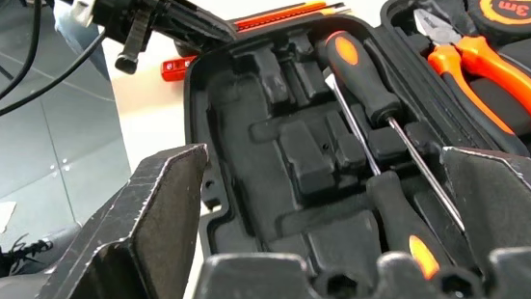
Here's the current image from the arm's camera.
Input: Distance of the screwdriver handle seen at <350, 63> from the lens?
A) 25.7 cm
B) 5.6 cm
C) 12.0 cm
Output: A
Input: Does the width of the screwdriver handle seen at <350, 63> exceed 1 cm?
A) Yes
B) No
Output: A
